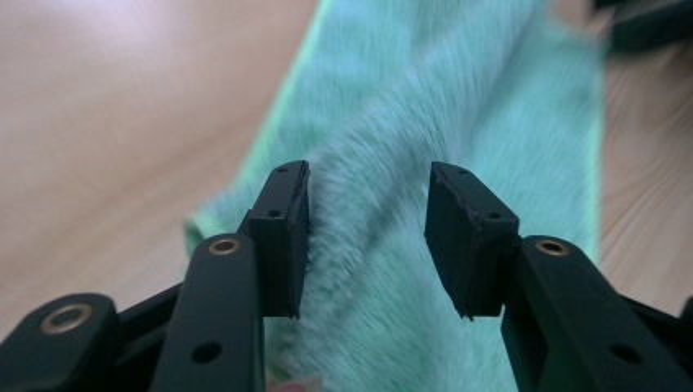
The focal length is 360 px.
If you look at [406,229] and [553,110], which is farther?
[553,110]

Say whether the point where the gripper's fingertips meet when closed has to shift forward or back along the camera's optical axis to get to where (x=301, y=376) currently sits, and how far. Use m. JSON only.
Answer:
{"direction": "back", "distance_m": 0.018}

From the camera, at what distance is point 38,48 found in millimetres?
160

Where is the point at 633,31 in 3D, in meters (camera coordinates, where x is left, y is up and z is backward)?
(-0.135, 0.076, -0.164)

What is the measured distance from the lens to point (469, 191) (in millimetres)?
84

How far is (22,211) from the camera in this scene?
0.411 ft

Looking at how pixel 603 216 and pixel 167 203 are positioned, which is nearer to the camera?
pixel 167 203

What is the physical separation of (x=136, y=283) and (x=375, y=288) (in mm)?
81

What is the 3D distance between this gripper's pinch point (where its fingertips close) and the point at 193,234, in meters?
0.068

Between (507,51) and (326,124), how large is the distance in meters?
0.105

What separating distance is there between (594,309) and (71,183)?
0.538ft

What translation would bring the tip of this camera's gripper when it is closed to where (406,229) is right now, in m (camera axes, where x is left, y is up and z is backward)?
(-0.010, -0.005, -0.009)

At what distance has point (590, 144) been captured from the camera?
18.3cm

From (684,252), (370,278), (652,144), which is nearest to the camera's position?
(370,278)

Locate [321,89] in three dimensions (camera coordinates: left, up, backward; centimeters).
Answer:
(1.1, 5.0, -16.6)

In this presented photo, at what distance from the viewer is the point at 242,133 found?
0.155 meters

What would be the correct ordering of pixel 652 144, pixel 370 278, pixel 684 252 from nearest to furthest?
pixel 370 278 < pixel 684 252 < pixel 652 144

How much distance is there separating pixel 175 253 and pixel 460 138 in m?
0.121

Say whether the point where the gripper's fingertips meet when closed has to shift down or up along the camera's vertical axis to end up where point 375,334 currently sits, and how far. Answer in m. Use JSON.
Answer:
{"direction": "down", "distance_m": 0.033}

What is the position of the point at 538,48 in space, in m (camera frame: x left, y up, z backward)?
(-0.115, 0.088, -0.209)

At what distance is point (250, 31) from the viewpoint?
186 mm

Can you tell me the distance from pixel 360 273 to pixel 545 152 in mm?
120

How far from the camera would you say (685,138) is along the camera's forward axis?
0.651ft

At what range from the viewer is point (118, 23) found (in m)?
0.175

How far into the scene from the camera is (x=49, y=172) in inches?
5.26

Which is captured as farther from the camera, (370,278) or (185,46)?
(185,46)

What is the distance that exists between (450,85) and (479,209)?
88 millimetres
